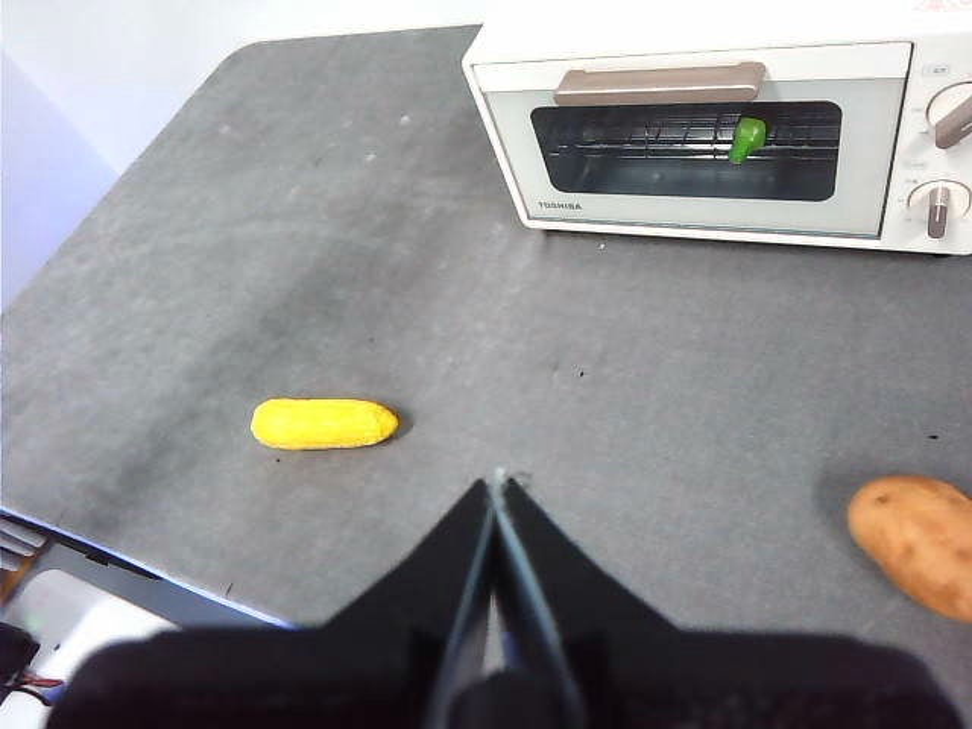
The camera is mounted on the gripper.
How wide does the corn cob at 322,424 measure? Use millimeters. roughly 42 mm
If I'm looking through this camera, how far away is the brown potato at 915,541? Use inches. roughly 14.6 in
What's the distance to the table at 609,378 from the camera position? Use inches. roughly 21.6 in
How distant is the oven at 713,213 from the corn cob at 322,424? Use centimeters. roughly 35.9 cm
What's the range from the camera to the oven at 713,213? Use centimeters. roughly 54.8 cm
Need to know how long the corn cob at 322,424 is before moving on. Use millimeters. roughly 134 mm
